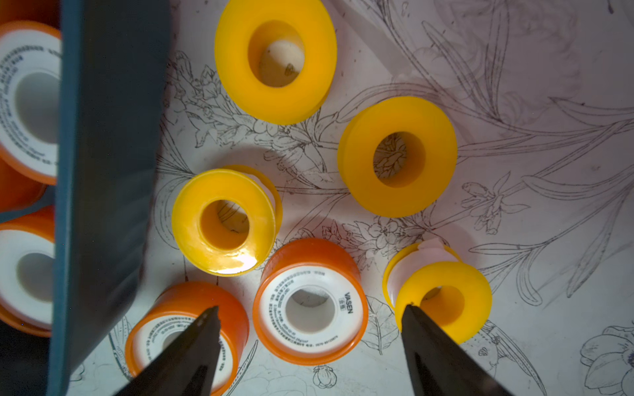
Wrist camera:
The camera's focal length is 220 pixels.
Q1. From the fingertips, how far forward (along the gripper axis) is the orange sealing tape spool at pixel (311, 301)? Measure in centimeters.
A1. about 4.1 centimeters

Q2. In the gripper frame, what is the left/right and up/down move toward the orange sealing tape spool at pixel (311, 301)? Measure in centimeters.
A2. 0.1 centimeters to the left and 3.8 centimeters down

